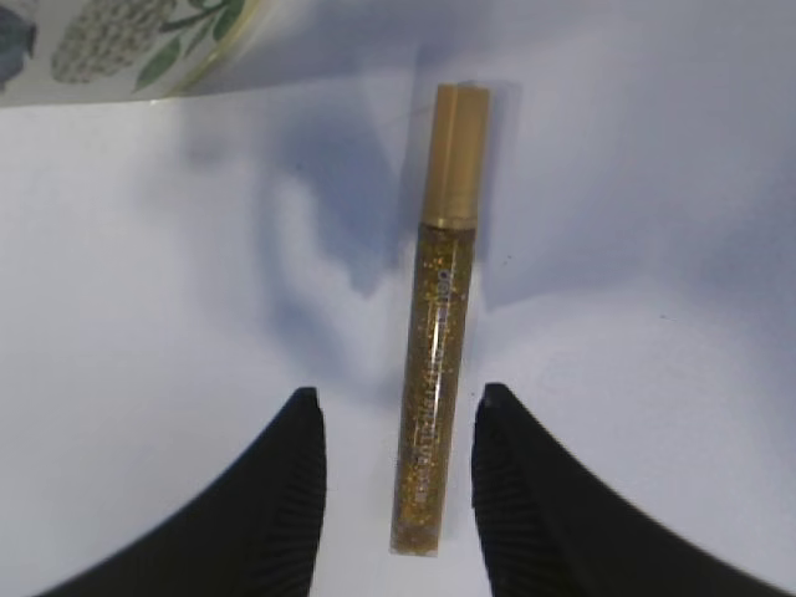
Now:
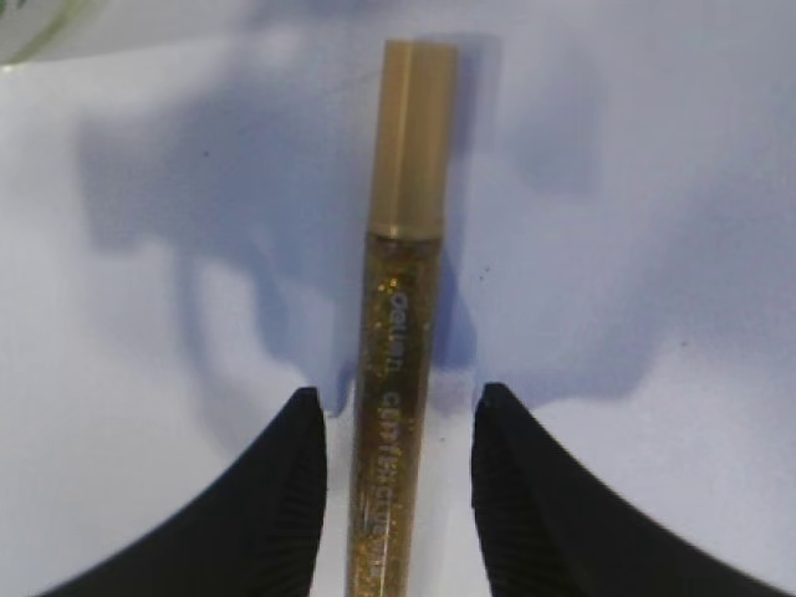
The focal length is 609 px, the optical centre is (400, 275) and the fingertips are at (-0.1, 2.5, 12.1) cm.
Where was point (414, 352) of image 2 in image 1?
[454, 315]
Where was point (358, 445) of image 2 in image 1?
[407, 392]
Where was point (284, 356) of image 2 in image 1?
[356, 318]
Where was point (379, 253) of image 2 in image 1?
[429, 239]
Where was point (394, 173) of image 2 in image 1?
[442, 179]
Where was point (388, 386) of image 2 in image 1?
[434, 343]
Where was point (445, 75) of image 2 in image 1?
[481, 110]
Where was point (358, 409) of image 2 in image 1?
[409, 359]
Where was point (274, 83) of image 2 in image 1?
[353, 113]
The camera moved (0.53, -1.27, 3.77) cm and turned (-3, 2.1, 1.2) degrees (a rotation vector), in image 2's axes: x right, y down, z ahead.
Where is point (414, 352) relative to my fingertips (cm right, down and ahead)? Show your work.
Same point in image 1: (454, 315)
Lens distortion: small
With the camera's turn undone = (454, 315) rotated by (3, -2.1, -1.2) degrees = (432, 282)
Disparity in y = 282 − 352 = -70 px
Pixels from centre = 282 − 275 = 7 px
Depth = (focal length × move down − pixels from centre × move ahead) / disparity = (609 × (-1.27) − 7 × 3.77) / (-70) = (-773.43 − 26.39) / (-70) = -799.82 / (-70) = 11.4 cm
Right of the camera = (x − centre x) × depth / focal length = (414 − 400) × 11.4 / 609 = 0.3 cm
Down from the camera = (y − centre y) × depth / focal length = (352 − 275) × 11.4 / 609 = 1.4 cm
Offset = (right, down, depth) − fingertips = (0.3, 1.4, 11.4) − (-0.1, 2.5, 12.1) = (0.4, -1.1, -0.7) cm
If I closed now, would that point be between the fingertips? maybe
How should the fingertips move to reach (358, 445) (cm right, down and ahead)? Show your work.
Same point in image 1: (407, 392)
Lens distortion: small
With the camera's turn undone = (407, 392) rotated by (3, -2.1, -1.2) degrees = (387, 359)
Disparity in y = 359 − 445 = -86 px
Pixels from centre = 359 − 275 = 84 px
Depth = (focal length × move down − pixels from centre × move ahead) / disparity = (609 × (-1.27) − 84 × 3.77) / (-86) = (-773.43 − 316.68) / (-86) = -1090.11 / (-86) = 12.7 cm
Right of the camera = (x − centre x) × depth / focal length = (358 − 400) × 12.7 / 609 = -0.9 cm
Down from the camera = (y − centre y) × depth / focal length = (445 − 275) × 12.7 / 609 = 3.5 cm
Offset = (right, down, depth) − fingertips = (-0.9, 3.5, 12.7) − (-0.1, 2.5, 12.1) = (-0.8, 1.0, 0.6) cm
If I closed now, would that point be between the fingertips? maybe
